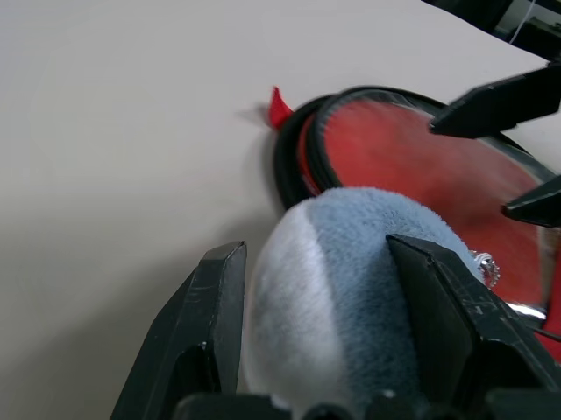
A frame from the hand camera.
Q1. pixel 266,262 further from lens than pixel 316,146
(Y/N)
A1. N

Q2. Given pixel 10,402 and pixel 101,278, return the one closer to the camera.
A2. Pixel 10,402

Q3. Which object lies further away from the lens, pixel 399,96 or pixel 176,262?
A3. Pixel 399,96

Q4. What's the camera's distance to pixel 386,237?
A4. About 10.3 cm

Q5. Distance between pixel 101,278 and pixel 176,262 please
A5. About 2.6 cm

